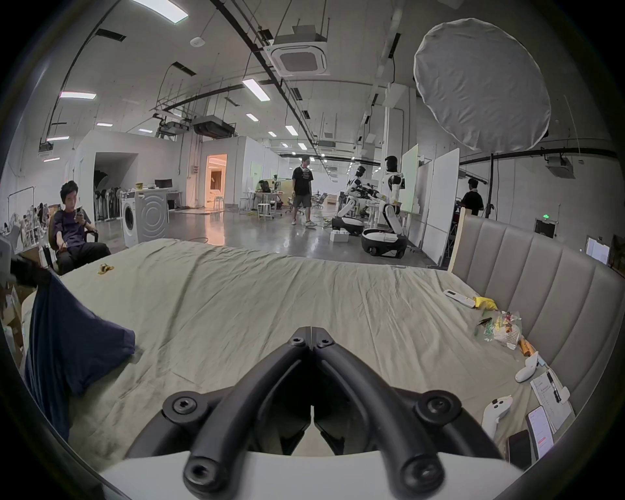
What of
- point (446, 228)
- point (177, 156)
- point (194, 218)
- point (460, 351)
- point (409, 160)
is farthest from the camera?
point (177, 156)

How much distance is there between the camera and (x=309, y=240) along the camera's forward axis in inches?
135.15

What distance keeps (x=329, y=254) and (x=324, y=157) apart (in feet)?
18.344

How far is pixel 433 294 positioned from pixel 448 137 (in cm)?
780.5

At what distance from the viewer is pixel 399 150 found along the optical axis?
16.353 ft

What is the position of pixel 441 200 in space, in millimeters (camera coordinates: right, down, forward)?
(2018, -777, 2377)

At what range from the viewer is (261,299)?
548 millimetres

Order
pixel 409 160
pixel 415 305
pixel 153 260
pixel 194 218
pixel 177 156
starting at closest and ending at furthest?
pixel 415 305
pixel 153 260
pixel 409 160
pixel 194 218
pixel 177 156

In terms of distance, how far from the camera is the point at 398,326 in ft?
1.525

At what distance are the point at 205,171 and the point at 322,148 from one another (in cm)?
495.2

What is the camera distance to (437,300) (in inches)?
23.38

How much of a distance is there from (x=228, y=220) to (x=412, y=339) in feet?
17.386

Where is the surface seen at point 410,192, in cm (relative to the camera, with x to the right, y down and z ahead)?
(198.6, -117.6, 331.4)

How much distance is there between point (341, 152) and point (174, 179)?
7.064 m

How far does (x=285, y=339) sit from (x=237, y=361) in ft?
0.414

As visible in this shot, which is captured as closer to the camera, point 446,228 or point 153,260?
point 153,260

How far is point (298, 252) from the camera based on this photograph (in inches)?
108.27

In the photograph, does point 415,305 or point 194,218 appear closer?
point 415,305

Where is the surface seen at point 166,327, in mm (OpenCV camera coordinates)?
(-367, 194, 341)

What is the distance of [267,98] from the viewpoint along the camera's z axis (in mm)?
3768

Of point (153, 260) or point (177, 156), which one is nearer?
point (153, 260)

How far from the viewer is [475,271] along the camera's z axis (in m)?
0.665

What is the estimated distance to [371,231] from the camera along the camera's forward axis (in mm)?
2928
